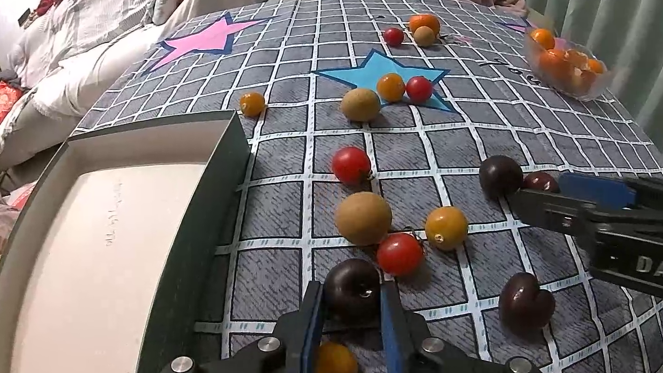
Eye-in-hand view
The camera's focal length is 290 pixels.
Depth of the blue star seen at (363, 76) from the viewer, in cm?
24.2 centimeters.
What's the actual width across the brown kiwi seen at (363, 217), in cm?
2.6 centimeters.
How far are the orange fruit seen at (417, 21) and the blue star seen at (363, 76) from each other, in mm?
134 millimeters.
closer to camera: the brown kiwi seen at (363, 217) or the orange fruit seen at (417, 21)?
The brown kiwi.
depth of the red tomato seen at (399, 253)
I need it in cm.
12.5 centimeters.
